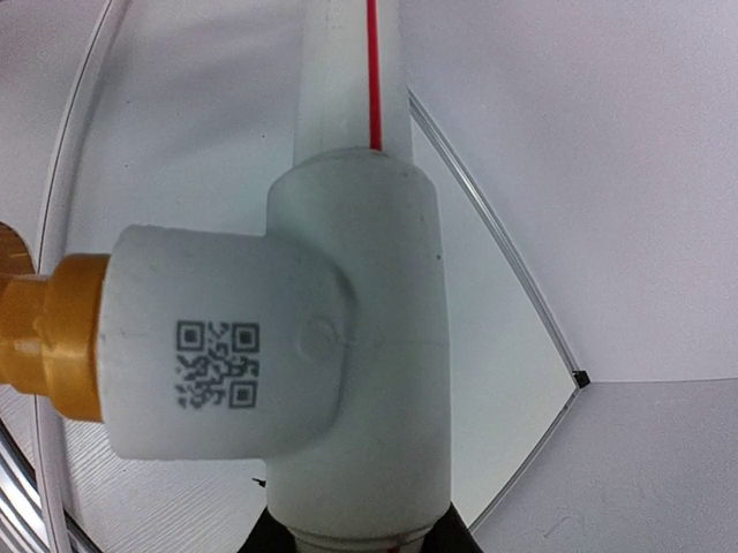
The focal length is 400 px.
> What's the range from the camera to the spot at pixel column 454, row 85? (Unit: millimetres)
560 millimetres
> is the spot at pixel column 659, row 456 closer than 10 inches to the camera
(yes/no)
No
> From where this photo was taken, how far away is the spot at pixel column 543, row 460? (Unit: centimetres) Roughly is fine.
57 centimetres
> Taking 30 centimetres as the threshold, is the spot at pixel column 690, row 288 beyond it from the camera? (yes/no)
Yes
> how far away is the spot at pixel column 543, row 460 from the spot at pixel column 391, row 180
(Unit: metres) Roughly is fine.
0.67 metres
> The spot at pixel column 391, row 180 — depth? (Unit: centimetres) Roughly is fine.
6 centimetres
